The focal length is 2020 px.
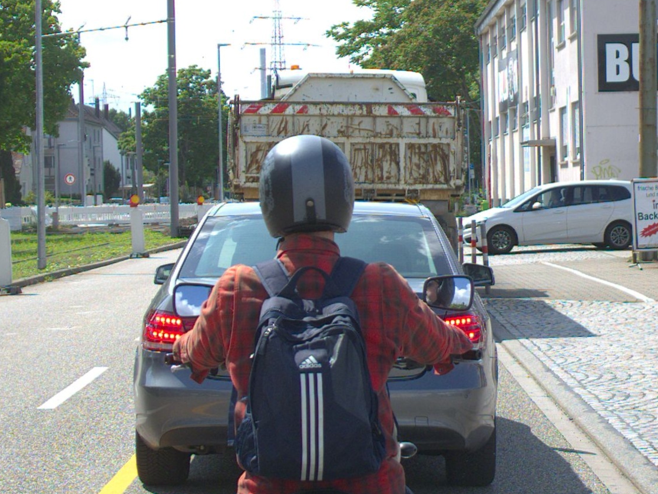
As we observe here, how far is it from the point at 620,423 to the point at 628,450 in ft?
4.35

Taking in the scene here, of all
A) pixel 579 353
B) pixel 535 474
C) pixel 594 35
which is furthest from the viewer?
pixel 594 35

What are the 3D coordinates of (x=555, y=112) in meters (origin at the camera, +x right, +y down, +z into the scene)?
(7.15, -4.23, 63.66)

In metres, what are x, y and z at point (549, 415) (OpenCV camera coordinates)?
(1.51, 1.15, 13.79)

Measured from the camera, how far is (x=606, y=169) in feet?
162

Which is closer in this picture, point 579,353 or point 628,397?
point 628,397

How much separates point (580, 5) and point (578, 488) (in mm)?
45923

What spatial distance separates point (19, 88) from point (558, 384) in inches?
2411

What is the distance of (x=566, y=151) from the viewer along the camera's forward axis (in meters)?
59.3

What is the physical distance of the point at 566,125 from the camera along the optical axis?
194 ft

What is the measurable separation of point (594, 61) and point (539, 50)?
16.6 metres

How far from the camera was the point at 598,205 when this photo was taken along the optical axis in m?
46.3

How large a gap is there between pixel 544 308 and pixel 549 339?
4.90 metres

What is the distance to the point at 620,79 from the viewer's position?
162 ft

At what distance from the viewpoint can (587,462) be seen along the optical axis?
1159 centimetres

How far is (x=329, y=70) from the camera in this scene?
28.2 metres

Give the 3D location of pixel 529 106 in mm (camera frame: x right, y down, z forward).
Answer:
(7199, -4978, 72083)

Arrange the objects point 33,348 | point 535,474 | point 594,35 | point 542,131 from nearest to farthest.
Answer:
point 535,474 → point 33,348 → point 594,35 → point 542,131

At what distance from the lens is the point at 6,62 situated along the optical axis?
74228mm

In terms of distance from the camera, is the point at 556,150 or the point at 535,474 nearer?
the point at 535,474

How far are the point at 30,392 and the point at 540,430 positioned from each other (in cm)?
432

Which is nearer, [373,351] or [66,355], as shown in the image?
[373,351]

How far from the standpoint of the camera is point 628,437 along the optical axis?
12.3 metres
